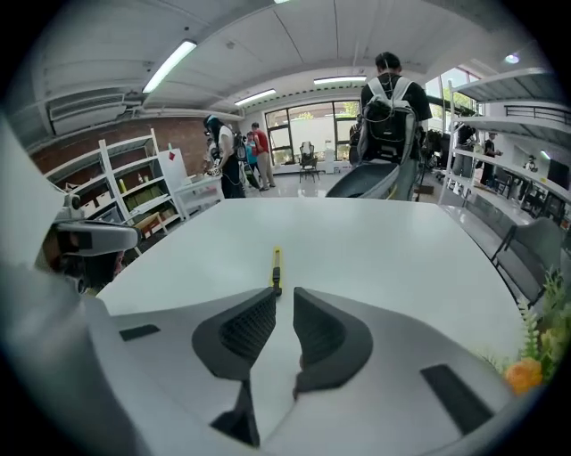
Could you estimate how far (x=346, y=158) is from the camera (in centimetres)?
433.8

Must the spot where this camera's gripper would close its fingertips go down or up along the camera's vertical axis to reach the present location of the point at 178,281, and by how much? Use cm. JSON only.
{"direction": "down", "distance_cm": 4.7}

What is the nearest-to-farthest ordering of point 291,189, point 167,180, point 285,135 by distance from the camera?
point 167,180
point 291,189
point 285,135

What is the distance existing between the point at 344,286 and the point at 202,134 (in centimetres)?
499.8

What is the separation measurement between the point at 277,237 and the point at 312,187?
3.258 metres

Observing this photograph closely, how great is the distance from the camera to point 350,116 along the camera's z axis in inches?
140.02

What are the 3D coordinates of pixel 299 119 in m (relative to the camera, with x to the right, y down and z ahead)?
(0.442, -3.902, 4.113)

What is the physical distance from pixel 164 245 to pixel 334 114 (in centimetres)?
552.4

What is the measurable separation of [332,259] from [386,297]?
3.81 inches

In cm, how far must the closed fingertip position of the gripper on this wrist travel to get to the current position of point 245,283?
10.7

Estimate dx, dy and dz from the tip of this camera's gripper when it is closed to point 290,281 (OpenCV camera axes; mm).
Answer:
(12, 25, 79)

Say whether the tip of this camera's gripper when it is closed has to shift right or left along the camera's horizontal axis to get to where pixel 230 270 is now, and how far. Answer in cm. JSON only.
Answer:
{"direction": "left", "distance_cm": 9.1}

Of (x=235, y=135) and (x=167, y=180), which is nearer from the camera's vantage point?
(x=235, y=135)

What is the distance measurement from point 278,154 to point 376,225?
556.6cm

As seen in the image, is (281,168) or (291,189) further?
(281,168)

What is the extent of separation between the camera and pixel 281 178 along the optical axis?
4.540 metres

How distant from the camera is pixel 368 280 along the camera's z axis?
0.534 ft

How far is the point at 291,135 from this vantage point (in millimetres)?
4480

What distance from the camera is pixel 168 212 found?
2316 mm

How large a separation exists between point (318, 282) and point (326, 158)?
190.32 inches

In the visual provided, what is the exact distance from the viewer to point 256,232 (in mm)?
309

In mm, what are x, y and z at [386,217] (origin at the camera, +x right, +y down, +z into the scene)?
(239, -23, 281)

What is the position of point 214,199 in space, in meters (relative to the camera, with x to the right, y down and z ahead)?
(-0.887, -0.349, 1.520)

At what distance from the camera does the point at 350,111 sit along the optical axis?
11.371 ft

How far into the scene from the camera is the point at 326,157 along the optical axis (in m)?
4.146

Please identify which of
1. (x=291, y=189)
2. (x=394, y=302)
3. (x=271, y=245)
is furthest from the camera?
(x=291, y=189)
